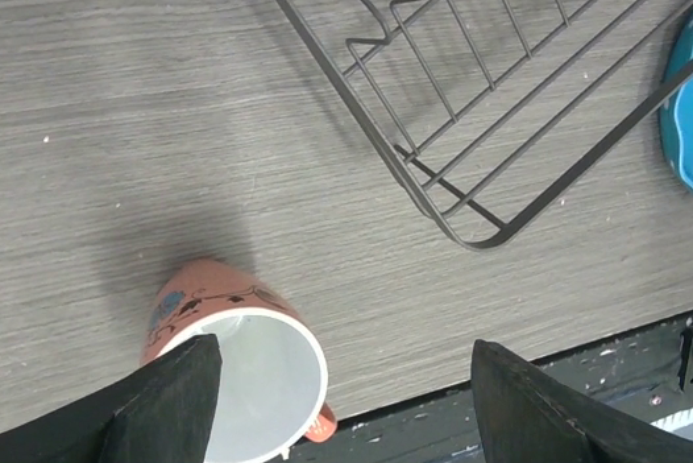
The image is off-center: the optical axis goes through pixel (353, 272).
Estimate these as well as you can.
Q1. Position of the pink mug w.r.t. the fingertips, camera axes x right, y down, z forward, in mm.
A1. -57, -6, 94

